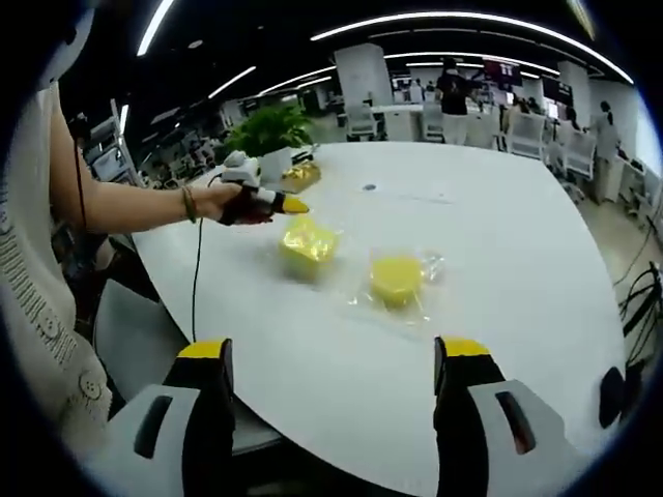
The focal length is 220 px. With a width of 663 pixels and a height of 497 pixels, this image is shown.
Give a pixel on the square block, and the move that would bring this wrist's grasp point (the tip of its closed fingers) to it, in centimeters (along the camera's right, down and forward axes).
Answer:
(307, 247), offset (-5.7, -5.1, 25.9)

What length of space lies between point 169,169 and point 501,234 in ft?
19.523

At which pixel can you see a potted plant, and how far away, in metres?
(270, 137), 0.747 metres

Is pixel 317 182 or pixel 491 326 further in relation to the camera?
pixel 317 182

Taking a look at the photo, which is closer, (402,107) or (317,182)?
(317,182)

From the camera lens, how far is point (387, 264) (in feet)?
1.068

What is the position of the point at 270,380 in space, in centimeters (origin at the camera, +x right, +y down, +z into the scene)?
(-8.5, 18.5, 24.9)

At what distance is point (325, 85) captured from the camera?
427.2 centimetres

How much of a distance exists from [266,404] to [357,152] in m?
1.024

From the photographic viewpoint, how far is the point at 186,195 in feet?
1.071

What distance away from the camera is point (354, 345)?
0.272 meters

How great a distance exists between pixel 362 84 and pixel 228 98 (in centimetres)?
333.6

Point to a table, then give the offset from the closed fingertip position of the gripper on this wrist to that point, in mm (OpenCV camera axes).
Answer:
(518, 249), offset (354, -48, 190)

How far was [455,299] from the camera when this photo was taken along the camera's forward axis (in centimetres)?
28.6

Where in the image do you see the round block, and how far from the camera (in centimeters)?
[395, 276], 30.6 centimeters

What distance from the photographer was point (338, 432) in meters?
0.181

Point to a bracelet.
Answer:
(191,203)

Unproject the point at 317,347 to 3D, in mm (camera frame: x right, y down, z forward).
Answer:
(-22, 142, 282)

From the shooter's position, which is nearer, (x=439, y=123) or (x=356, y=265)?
(x=356, y=265)

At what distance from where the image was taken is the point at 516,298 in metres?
0.246

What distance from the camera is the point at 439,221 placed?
1.448 feet

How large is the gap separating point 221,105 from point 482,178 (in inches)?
234.87

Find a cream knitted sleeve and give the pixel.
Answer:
[25,312]
